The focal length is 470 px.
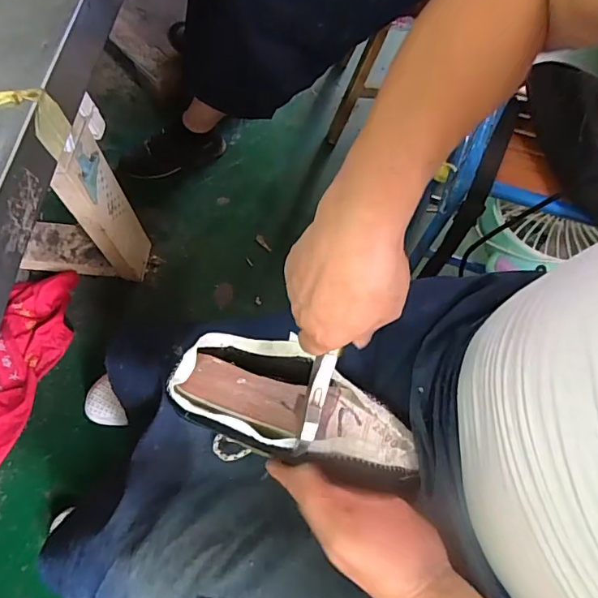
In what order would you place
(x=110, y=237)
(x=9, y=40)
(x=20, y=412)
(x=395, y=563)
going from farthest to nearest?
(x=20, y=412) > (x=110, y=237) > (x=9, y=40) > (x=395, y=563)

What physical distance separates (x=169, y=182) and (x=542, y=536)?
1083mm

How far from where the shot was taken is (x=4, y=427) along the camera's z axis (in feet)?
3.079

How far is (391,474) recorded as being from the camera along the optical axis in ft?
1.316

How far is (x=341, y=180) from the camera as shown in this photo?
296 mm

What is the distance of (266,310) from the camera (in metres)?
1.065

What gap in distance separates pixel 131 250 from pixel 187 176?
341mm

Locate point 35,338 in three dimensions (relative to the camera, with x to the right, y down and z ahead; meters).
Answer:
(-0.563, 0.081, 0.969)

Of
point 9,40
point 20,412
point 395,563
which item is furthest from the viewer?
point 20,412

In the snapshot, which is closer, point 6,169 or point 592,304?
point 592,304

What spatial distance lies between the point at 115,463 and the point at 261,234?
58.2 cm

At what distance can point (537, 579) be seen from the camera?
1.027 ft

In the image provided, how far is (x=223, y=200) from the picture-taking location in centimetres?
112.7

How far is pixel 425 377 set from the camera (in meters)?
0.427

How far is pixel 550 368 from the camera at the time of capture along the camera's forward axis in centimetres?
30.2

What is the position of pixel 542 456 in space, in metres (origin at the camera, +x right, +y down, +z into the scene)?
(0.141, 0.090, 0.298)

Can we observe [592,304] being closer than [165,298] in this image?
Yes

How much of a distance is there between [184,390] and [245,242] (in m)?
0.705

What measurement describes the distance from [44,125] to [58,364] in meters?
0.723

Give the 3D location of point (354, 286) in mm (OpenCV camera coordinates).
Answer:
(33, -10, 300)

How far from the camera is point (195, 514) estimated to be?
46.9cm

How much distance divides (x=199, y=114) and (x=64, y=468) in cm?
79.1

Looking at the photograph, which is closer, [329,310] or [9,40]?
[329,310]
